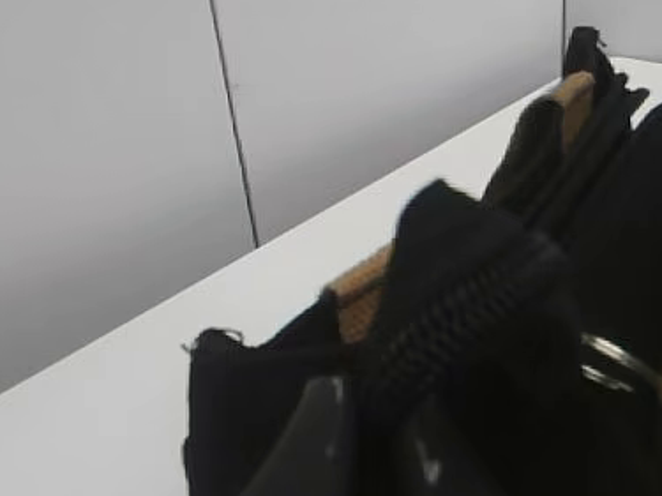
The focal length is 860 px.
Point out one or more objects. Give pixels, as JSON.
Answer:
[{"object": "silvery ring", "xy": [616, 364]}, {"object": "zipper", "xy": [477, 311]}]

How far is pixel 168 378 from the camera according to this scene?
1.579 feet

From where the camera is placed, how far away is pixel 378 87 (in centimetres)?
80.0

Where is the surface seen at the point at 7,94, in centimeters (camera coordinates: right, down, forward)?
(-20.4, -9.8, 55.5)

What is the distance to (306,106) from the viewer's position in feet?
2.435

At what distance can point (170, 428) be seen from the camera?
44.6 centimetres

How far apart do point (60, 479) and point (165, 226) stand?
0.278 metres

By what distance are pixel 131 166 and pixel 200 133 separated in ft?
0.210

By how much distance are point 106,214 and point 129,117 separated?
7.2cm

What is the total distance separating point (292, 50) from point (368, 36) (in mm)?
90

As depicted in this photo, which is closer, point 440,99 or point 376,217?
point 376,217

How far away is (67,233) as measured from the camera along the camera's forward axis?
0.616 meters

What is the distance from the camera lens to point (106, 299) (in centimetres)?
65.5

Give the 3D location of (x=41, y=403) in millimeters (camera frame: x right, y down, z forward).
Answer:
(-155, 83, 477)

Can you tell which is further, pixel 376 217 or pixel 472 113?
pixel 472 113

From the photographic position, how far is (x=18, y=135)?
0.569 metres

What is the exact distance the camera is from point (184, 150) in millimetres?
666

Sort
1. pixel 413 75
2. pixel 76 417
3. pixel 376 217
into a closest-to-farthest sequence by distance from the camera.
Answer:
1. pixel 76 417
2. pixel 376 217
3. pixel 413 75
